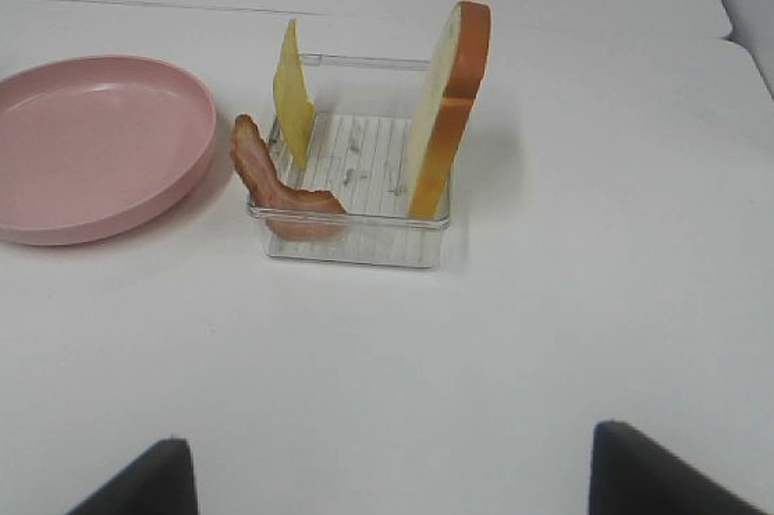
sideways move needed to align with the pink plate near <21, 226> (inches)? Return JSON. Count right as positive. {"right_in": -9.5}
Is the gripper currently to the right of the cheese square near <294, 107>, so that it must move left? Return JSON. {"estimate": true}
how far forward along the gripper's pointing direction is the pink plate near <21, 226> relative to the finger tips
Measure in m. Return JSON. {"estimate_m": 0.374}
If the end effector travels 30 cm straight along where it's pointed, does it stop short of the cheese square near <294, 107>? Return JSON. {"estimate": true}
